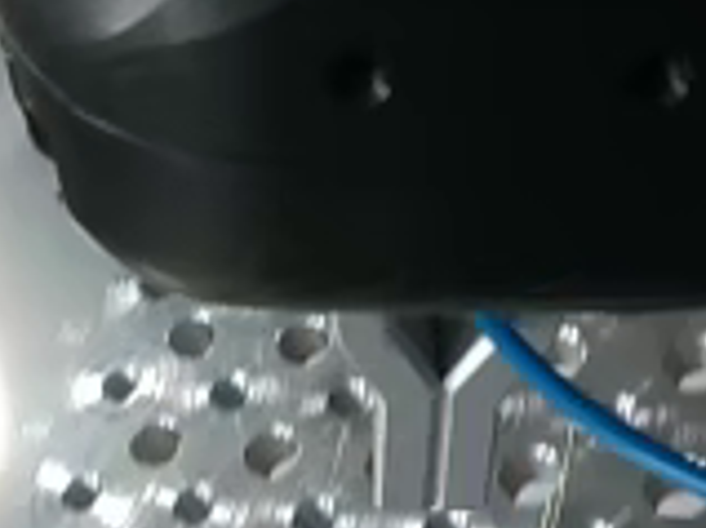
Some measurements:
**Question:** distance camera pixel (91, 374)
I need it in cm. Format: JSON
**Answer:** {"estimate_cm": 22}

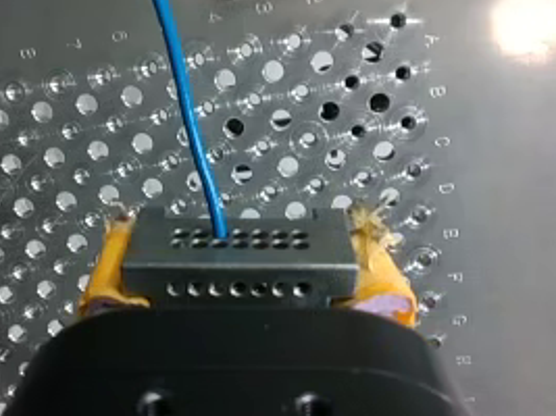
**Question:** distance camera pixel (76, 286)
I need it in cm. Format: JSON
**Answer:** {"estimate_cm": 29}

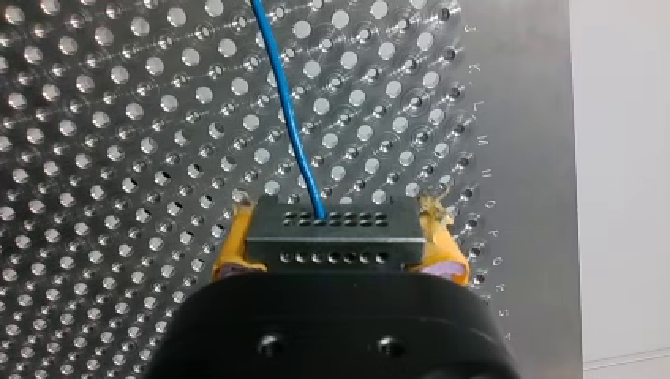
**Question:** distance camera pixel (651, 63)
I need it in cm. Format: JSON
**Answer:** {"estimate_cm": 84}

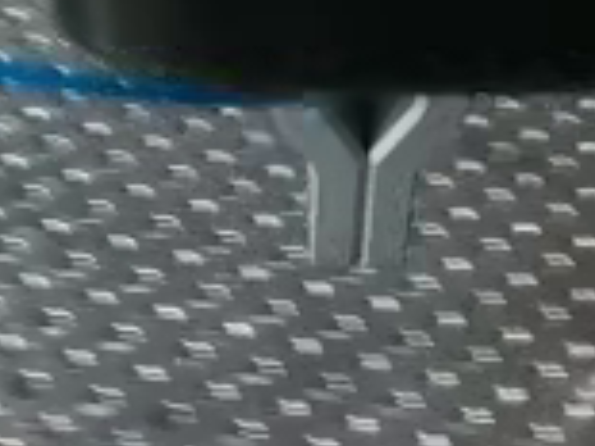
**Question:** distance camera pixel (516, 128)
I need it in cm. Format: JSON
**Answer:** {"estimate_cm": 39}

